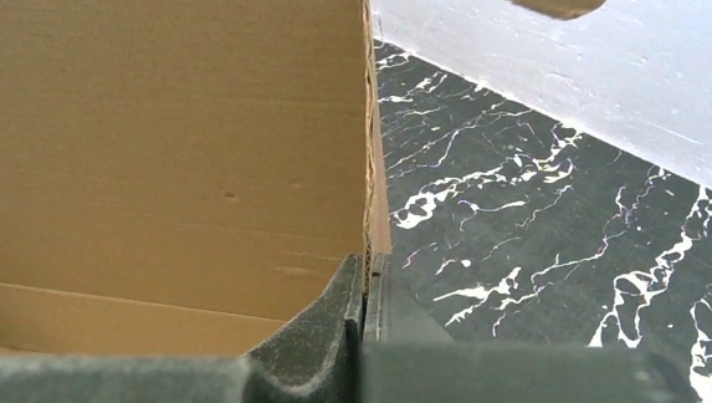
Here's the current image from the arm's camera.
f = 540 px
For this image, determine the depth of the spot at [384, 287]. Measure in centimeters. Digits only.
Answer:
11.1
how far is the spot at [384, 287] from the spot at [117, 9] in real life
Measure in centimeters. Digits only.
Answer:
10.0
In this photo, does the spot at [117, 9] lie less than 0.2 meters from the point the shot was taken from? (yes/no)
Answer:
Yes.
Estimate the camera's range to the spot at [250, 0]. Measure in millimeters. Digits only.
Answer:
131
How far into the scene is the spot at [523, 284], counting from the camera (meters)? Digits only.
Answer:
0.347
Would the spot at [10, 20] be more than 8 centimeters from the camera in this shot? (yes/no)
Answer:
Yes.
